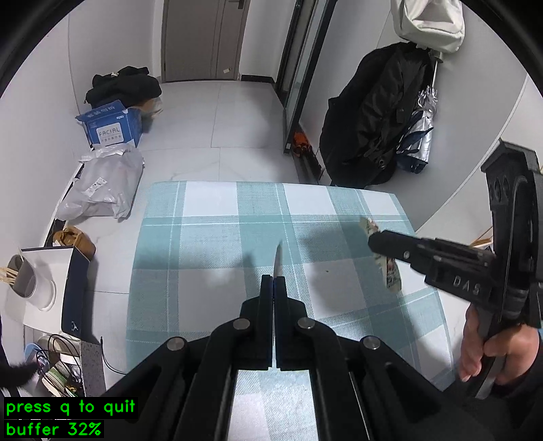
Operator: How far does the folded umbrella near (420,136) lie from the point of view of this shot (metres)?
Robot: 0.338 m.
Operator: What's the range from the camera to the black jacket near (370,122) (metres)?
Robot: 0.391 m.
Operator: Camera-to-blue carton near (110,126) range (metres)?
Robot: 0.740 m.
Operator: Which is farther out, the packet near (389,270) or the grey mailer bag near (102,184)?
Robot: The grey mailer bag.
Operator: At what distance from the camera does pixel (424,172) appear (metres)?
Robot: 0.406 m.
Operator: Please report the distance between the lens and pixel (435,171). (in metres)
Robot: 0.369 m.
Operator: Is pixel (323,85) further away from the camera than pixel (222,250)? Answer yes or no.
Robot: Yes.
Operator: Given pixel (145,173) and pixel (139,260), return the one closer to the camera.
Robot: Pixel (139,260).
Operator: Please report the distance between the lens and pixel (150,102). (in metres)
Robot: 0.856 m.
